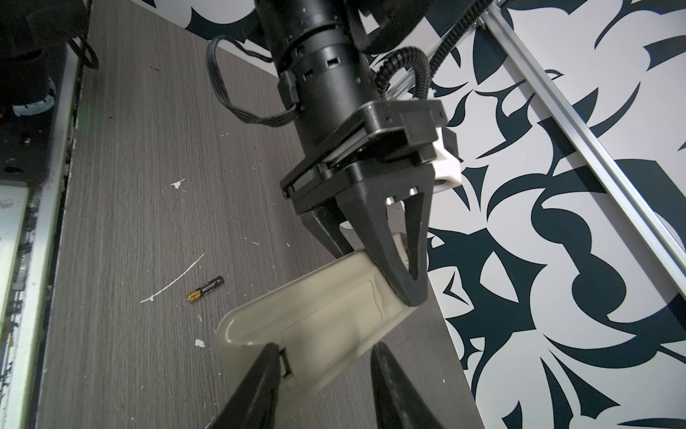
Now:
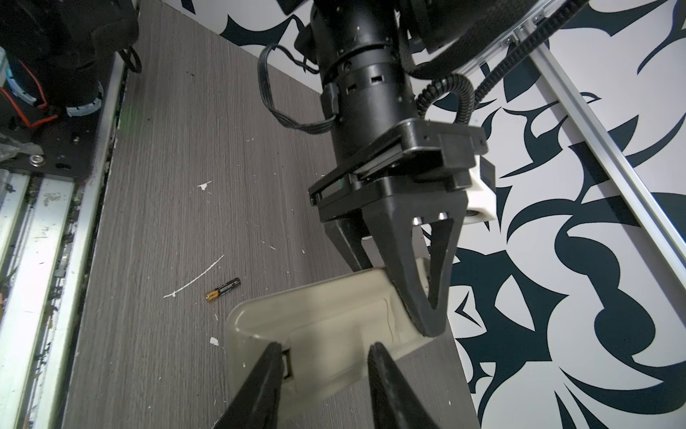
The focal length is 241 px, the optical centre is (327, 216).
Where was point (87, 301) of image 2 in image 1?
[52, 313]
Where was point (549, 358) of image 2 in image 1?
[533, 327]
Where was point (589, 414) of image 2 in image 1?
[572, 374]
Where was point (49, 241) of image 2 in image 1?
[3, 252]
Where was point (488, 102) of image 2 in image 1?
[460, 85]
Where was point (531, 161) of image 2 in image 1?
[504, 140]
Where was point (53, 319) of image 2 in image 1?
[14, 336]
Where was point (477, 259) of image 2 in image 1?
[460, 239]
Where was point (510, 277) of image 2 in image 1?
[492, 253]
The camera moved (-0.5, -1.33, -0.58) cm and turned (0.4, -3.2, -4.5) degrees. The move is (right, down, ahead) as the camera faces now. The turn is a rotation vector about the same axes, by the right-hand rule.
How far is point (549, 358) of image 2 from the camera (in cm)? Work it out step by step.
Match in image 1: (533, 327)
Lens distortion: small, but non-square pixels can throw off triangulation
Depth: about 51.9 cm
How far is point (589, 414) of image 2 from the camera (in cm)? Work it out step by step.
Match in image 1: (572, 374)
Lens distortion: small, but non-square pixels can throw off triangulation
Depth: about 47.0 cm
